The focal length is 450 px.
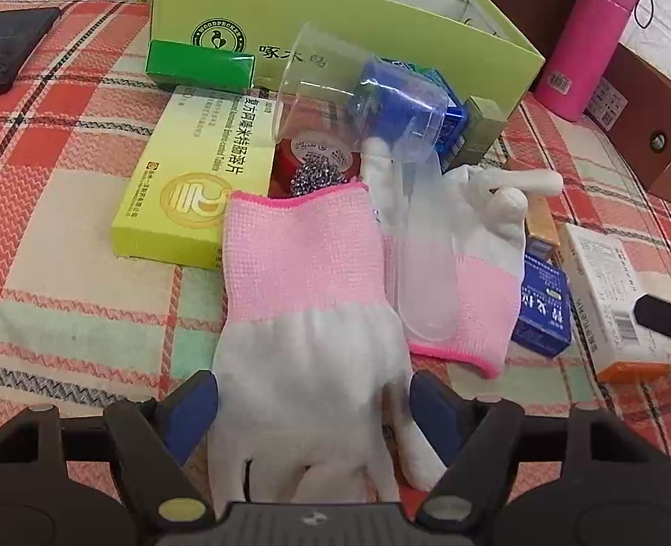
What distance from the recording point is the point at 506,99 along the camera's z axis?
0.314 metres

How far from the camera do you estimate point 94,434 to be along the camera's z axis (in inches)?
3.28

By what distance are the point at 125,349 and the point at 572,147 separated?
1.429 ft

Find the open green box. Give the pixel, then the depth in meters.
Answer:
(337, 10), 0.249 meters

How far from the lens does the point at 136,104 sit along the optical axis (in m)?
0.251

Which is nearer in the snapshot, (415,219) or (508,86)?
(415,219)

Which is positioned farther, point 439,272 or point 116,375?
point 439,272

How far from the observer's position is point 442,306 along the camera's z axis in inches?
7.82

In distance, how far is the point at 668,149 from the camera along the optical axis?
1.255 feet

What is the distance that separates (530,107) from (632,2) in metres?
0.181

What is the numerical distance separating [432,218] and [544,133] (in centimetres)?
26.4

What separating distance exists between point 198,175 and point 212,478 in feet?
0.447

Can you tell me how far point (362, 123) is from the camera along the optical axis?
0.243 meters

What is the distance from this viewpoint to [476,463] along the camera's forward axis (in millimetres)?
74

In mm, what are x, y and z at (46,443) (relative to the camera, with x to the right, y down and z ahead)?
(-56, 34, 71)

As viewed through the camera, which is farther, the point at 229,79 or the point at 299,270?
the point at 229,79

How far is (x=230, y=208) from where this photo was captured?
18.1cm

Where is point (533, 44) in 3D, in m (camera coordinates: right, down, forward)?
(0.236, -0.265, 0.443)

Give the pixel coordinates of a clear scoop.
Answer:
(426, 276)
